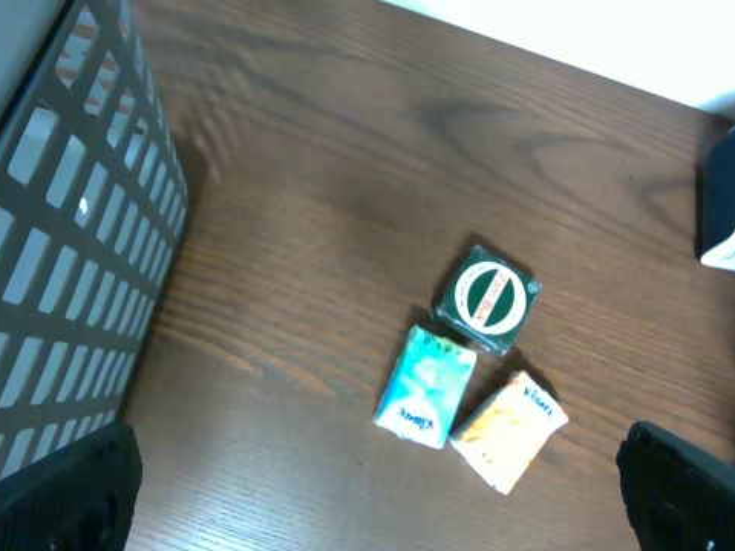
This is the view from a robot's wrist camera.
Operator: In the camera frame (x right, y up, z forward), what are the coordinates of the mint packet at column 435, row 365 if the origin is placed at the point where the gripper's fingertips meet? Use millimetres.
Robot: (43, -30, 260)
